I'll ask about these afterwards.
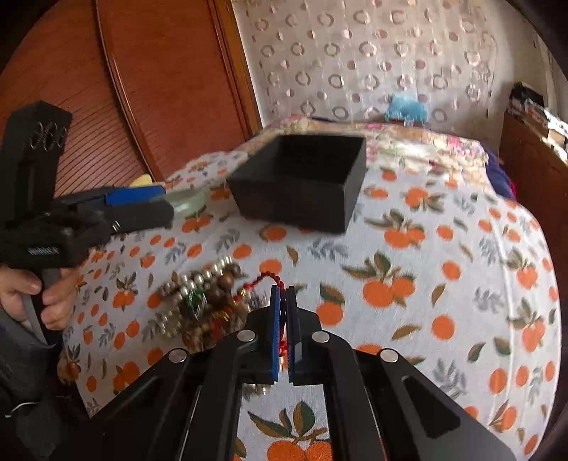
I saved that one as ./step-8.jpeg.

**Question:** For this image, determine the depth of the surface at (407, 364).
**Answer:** 6.1 centimetres.

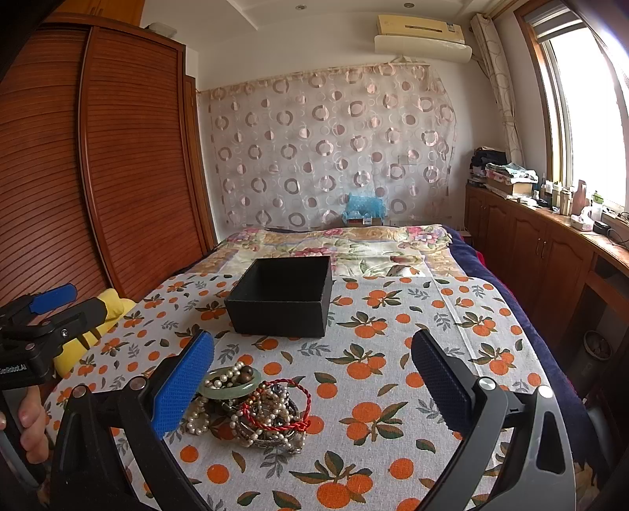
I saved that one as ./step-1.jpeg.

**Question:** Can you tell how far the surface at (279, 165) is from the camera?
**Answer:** 204.6 centimetres.

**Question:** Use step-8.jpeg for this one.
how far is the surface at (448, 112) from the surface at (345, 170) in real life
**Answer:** 190.2 centimetres.

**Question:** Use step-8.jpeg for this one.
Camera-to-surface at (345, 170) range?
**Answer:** 27.3 centimetres.

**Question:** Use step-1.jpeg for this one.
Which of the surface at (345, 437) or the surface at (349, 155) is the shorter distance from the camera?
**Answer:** The surface at (345, 437).

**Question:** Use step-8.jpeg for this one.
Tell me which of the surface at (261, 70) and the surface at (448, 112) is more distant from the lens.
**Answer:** The surface at (261, 70).

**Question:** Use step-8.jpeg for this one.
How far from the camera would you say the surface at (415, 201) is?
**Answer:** 22.2 centimetres.

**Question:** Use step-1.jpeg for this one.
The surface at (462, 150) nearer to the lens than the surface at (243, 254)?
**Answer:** No.

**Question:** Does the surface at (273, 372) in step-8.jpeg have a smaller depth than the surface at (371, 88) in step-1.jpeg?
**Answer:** Yes.

